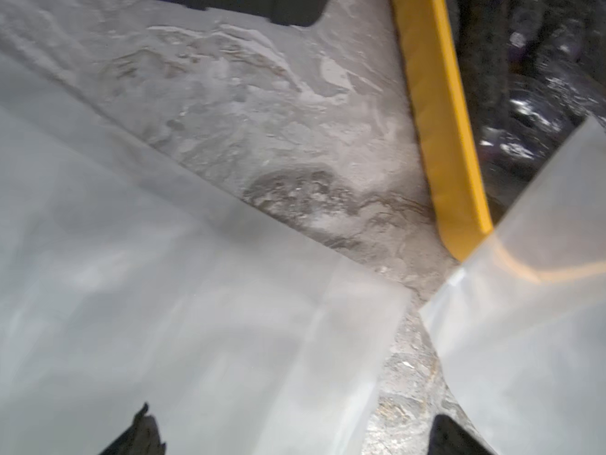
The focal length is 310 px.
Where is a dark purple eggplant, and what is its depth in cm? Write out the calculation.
Pixel: (533, 109)
Edge pixels: (526, 125), (549, 91)
Span in pixels = sqrt((549 - 526)**2 + (125 - 91)**2) = 41 px
Actual span ~ 3.6 cm
Distance from the camera = focal length * actual span / span in pixels = 310 * 3.6 / 41 = 27.2 cm
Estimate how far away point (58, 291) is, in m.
0.21
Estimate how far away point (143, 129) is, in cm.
23.3
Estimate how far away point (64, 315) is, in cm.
21.2
